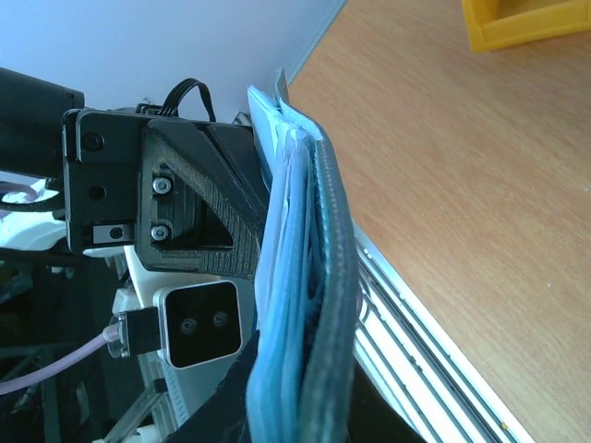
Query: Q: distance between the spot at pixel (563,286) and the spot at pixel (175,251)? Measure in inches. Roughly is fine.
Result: 14 in.
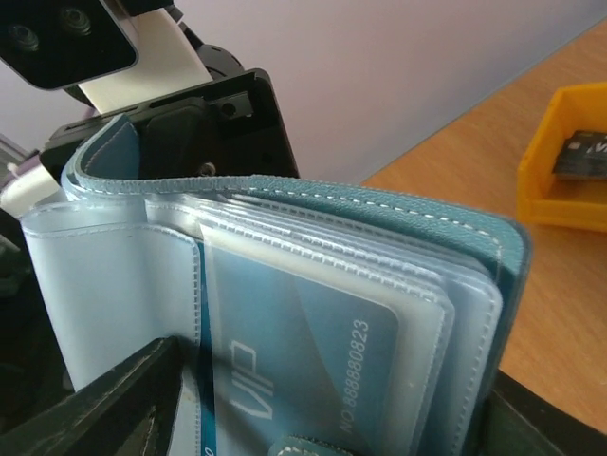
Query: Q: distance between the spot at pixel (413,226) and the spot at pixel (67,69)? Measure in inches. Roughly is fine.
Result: 5 in.
